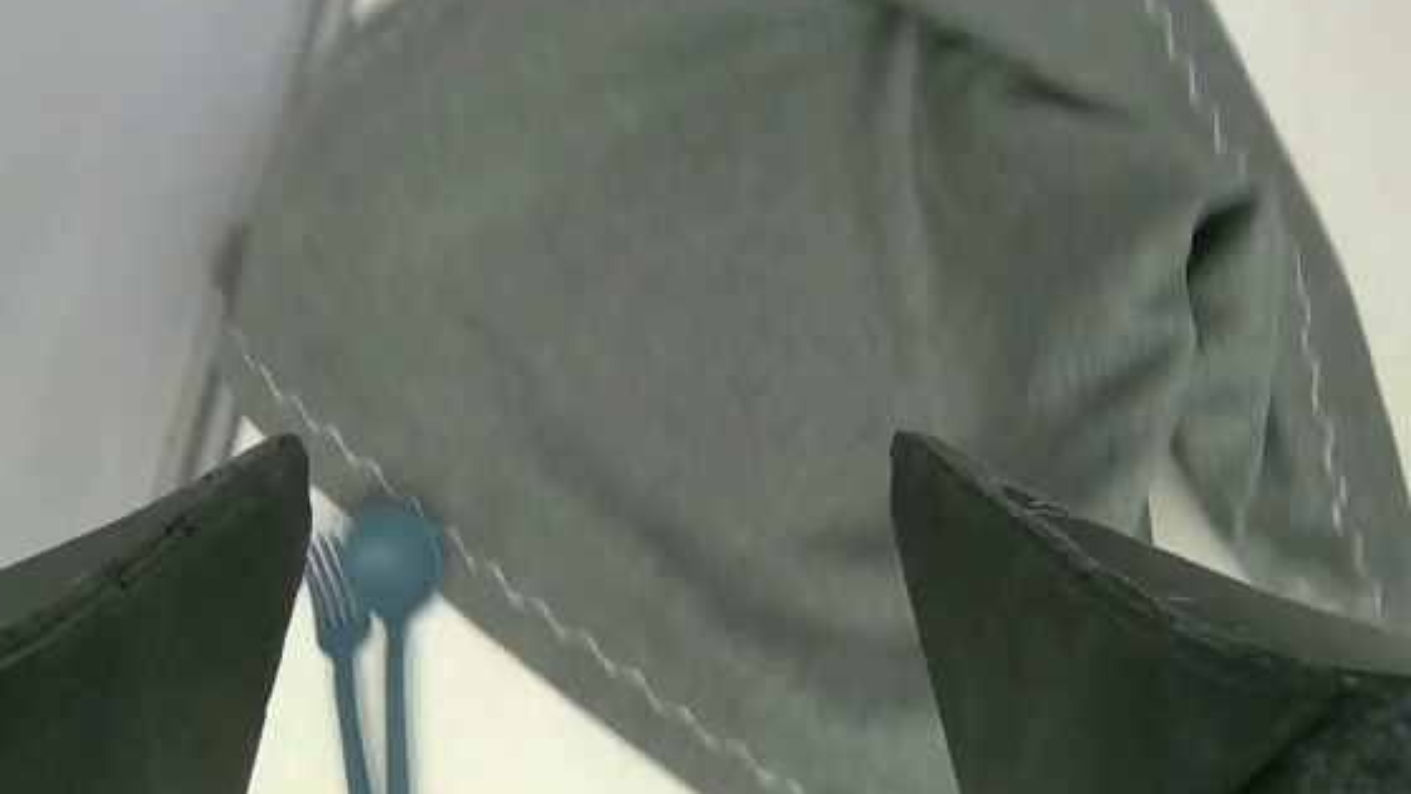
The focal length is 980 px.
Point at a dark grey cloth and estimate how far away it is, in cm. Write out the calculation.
Position in the image: (837, 122)
Endpoints: (479, 622), (1236, 61)
Span in the image = √((1236 - 479)² + (622 - 61)²) = 942 px
Real span ≈ 37.1 cm
Depth = focal length × real span / span in the image = 980 × 37.1 / 942 = 38.6 cm
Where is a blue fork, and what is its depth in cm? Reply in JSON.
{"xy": [338, 611], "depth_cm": 39.4}
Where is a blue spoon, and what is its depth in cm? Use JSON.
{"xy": [394, 550], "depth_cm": 37.7}
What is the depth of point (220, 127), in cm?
49.0
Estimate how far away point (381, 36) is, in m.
0.462
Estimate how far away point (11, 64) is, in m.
0.370
